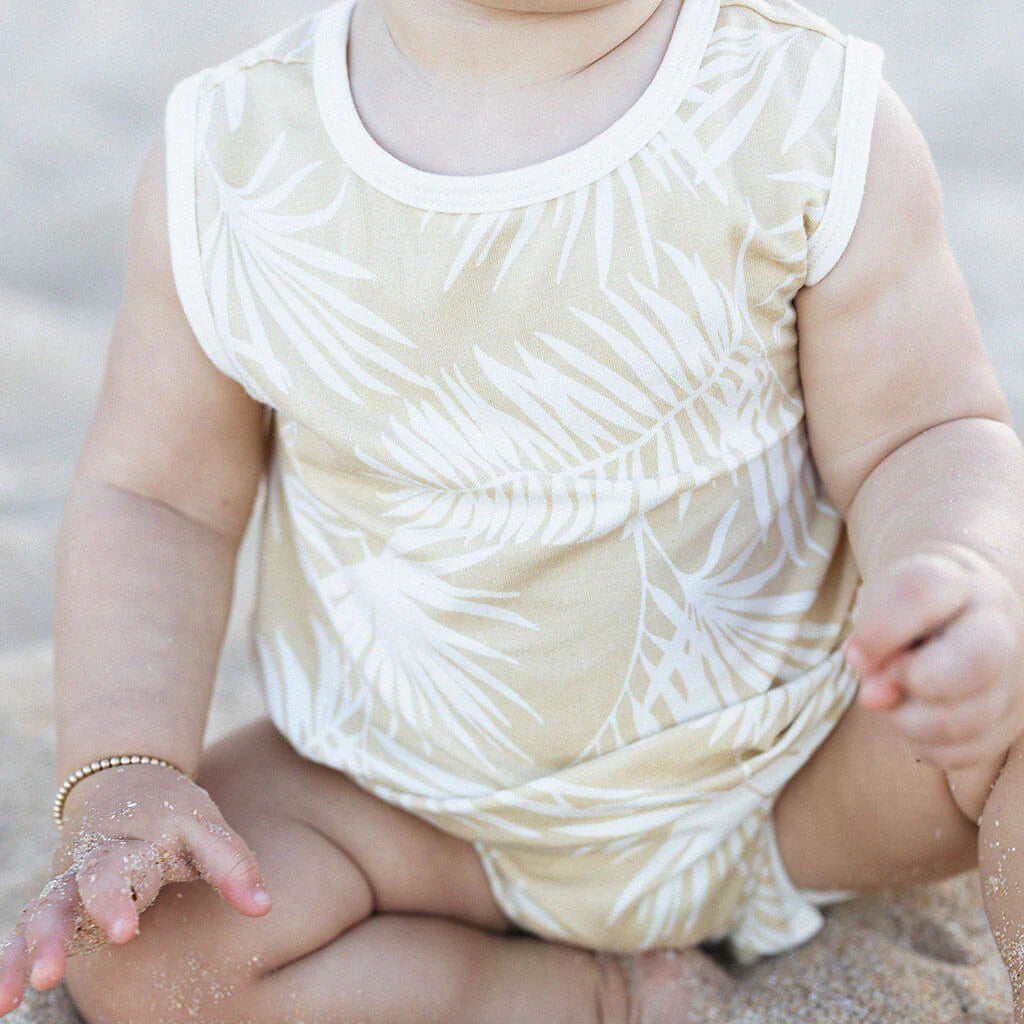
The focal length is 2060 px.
(1) Where along the depth axis is the gold beaded bracelet at (100, 767), counting from the camera? Report lengths in m. Number only.
Solution: 0.618
